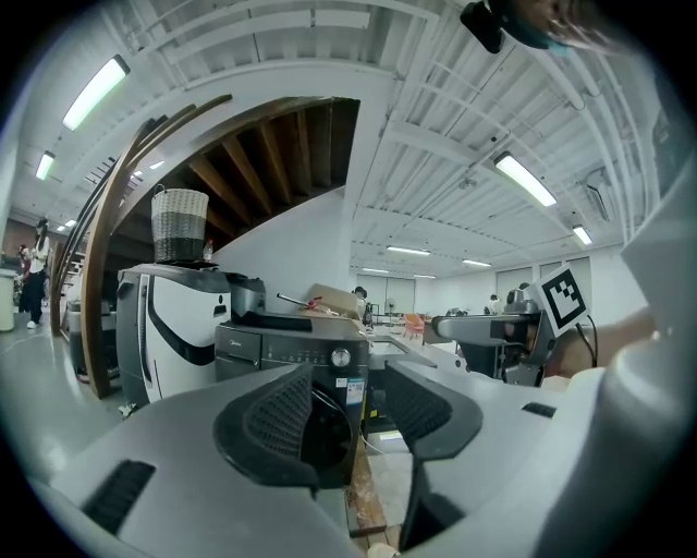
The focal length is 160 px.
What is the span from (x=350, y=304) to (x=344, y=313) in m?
0.15

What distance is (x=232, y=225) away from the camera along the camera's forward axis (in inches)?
66.10

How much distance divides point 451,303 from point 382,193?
5417mm

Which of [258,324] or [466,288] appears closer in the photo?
[258,324]

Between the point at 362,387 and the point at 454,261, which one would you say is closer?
the point at 362,387

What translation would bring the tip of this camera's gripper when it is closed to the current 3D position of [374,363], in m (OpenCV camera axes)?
(0.177, 0.533, 0.986)

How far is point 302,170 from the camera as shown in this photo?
149.1 cm

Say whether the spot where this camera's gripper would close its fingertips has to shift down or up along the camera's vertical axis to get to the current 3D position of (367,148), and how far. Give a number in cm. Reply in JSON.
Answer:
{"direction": "up", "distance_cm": 127.9}

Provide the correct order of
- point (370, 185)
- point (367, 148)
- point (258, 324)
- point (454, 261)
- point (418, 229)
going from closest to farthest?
point (258, 324) < point (367, 148) < point (370, 185) < point (418, 229) < point (454, 261)

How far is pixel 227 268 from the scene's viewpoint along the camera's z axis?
1.77 metres

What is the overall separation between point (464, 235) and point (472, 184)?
2580mm

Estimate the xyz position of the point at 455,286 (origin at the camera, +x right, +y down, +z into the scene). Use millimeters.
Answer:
(4312, 182, 5906)

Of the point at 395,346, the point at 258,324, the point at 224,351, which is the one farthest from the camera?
the point at 395,346

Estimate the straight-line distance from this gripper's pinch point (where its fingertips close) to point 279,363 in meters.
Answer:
0.54

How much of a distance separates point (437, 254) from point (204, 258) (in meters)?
5.67

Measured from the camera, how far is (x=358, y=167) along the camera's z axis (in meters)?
1.53

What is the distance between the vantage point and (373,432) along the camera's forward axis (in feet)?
3.23

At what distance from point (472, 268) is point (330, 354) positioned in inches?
269.81

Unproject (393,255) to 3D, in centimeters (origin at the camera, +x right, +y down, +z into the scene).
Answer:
(145.4, -83.1, 510.8)

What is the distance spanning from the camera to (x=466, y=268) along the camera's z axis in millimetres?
5393

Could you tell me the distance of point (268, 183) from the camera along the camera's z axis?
147.6 cm

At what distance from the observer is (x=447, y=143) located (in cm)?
113.7

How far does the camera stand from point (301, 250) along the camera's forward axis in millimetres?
1994

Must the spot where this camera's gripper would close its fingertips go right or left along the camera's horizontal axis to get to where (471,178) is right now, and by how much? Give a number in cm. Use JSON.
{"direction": "right", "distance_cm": 131.6}

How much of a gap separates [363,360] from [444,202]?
2.83 metres

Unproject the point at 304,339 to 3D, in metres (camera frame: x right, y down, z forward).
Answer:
(-0.154, 0.204, 0.551)

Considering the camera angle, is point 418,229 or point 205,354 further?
point 418,229
